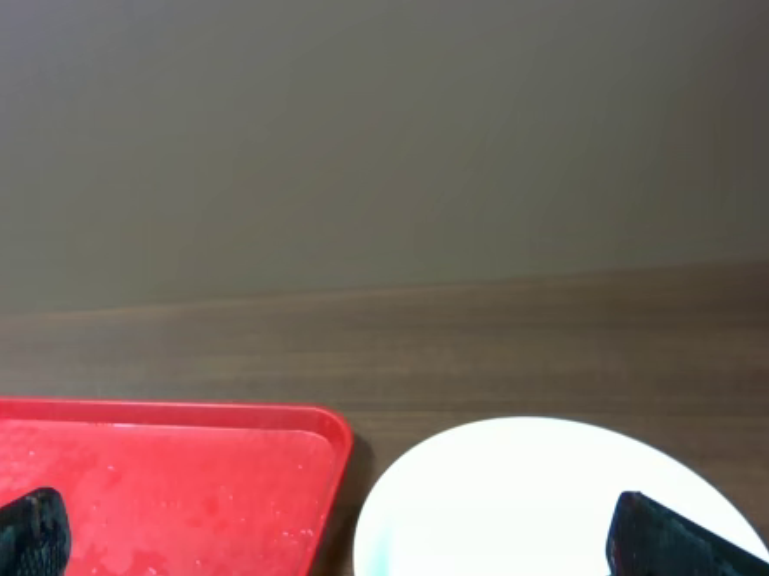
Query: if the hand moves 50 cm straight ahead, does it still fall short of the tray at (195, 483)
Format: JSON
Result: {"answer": false}
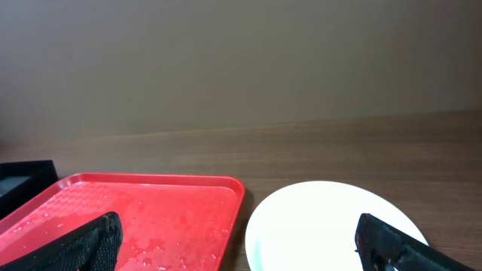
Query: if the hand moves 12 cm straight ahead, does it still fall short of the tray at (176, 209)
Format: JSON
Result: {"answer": true}
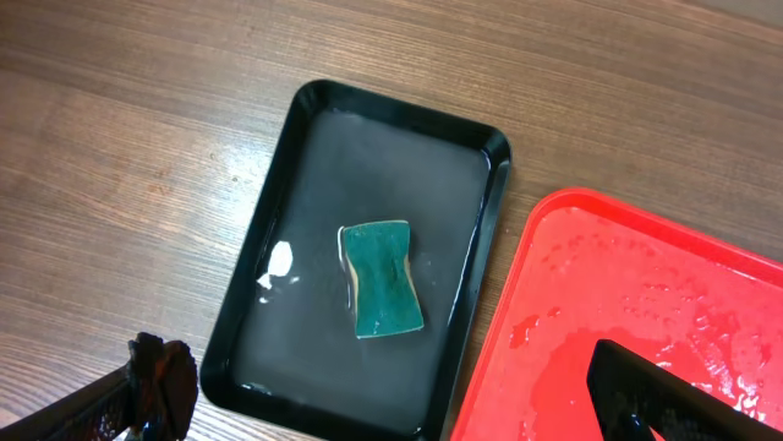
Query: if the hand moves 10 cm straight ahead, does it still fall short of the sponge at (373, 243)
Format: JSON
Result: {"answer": true}
